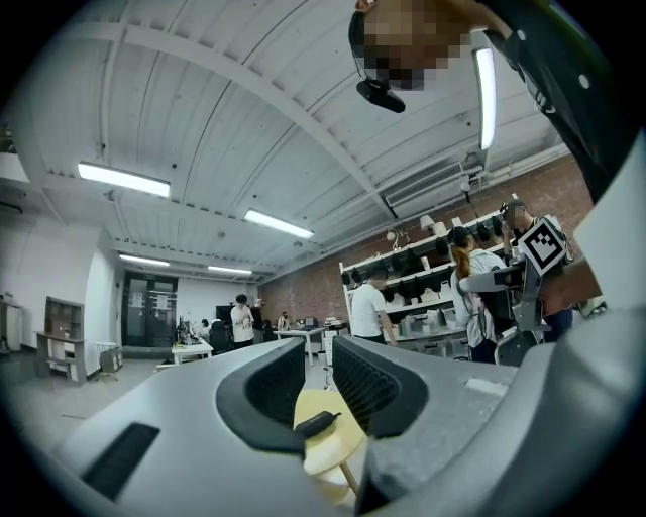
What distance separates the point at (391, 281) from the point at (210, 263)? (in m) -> Roughly 4.38 m
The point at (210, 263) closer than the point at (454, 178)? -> No
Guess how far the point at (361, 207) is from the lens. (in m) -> Roughly 2.79 m
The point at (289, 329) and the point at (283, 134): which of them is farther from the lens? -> The point at (289, 329)
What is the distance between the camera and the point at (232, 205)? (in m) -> Roughly 2.18 m
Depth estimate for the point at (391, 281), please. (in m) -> Roughly 2.18 m
